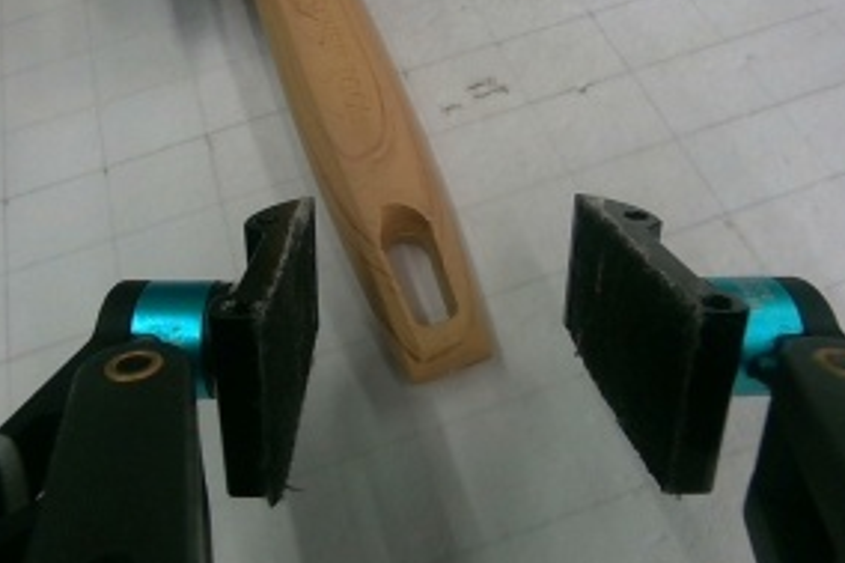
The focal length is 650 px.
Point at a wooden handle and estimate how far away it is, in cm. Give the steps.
Position in the image: (361, 138)
Endpoints: (307, 154), (412, 112)
Size in pixels = sqrt((412 - 307)^2 + (154 - 112)^2) = 113 px
Actual size ≈ 2.2 cm
Depth = focal length * actual size / size in pixels = 650 * 2.2 / 113 = 12.7 cm
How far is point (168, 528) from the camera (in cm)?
4.8
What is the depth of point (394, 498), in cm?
10.8
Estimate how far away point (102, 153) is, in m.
0.150
